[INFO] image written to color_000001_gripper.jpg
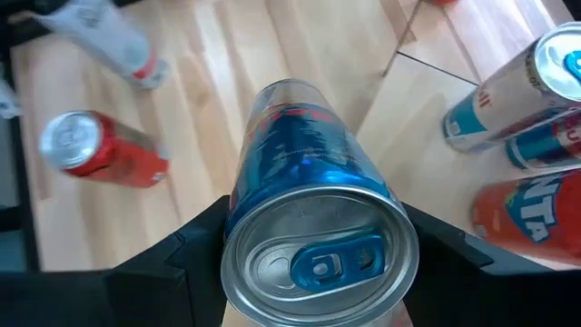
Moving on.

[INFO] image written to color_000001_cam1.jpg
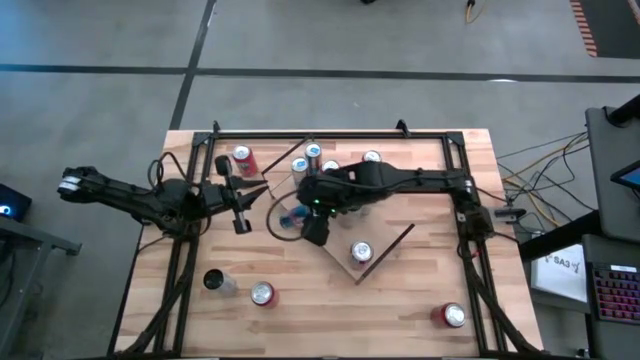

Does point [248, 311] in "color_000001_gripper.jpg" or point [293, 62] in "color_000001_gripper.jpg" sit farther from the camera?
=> Of point [248, 311] in "color_000001_gripper.jpg" and point [293, 62] in "color_000001_gripper.jpg", the camera is farther from point [293, 62] in "color_000001_gripper.jpg".
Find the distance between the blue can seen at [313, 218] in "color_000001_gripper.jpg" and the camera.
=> In camera coordinates, the blue can seen at [313, 218] in "color_000001_gripper.jpg" has a depth of 7.2 cm.
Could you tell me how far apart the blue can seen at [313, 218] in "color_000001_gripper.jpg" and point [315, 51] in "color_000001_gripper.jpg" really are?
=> Straight-line distance, the blue can seen at [313, 218] in "color_000001_gripper.jpg" to point [315, 51] in "color_000001_gripper.jpg": 35.2 cm.
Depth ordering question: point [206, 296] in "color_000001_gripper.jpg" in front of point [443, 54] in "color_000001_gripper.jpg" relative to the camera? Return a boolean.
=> true
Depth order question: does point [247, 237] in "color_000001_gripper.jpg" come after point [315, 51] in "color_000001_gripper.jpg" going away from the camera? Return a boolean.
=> false
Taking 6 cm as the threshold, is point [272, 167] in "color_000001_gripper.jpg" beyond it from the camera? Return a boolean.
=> true
